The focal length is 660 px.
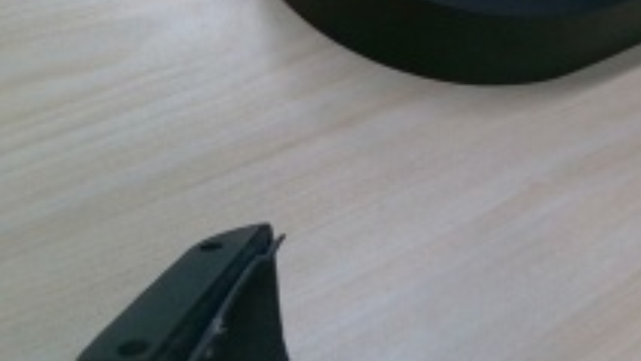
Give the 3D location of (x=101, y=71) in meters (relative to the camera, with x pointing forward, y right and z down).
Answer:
(0.204, -0.060, -0.031)

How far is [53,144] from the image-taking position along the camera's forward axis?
18.8 centimetres

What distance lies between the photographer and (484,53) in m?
0.200

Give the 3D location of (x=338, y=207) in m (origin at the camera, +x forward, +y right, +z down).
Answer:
(0.182, 0.006, 0.008)

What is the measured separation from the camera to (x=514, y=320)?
0.537 feet

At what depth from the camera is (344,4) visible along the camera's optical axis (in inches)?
8.06

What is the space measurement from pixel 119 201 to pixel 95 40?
58 mm

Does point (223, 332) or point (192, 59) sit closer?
point (223, 332)

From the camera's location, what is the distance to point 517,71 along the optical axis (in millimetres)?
208

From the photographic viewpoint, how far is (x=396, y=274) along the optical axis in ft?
0.559

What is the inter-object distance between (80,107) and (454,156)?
10.4 cm

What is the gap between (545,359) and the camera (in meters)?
0.158

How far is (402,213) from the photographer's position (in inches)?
7.14

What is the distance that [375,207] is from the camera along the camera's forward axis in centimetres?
18.2

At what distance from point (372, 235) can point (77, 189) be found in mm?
75

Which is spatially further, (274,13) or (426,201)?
(274,13)

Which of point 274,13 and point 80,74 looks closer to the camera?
point 80,74

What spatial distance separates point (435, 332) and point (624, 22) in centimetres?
12.7

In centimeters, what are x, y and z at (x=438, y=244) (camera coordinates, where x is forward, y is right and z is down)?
(17.6, 3.2, 1.7)

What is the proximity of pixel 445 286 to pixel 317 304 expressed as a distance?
0.033 meters

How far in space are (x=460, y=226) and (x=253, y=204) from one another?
0.056 m

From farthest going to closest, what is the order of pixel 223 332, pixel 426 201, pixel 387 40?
1. pixel 387 40
2. pixel 426 201
3. pixel 223 332

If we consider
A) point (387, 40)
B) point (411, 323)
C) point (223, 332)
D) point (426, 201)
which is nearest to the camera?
point (223, 332)
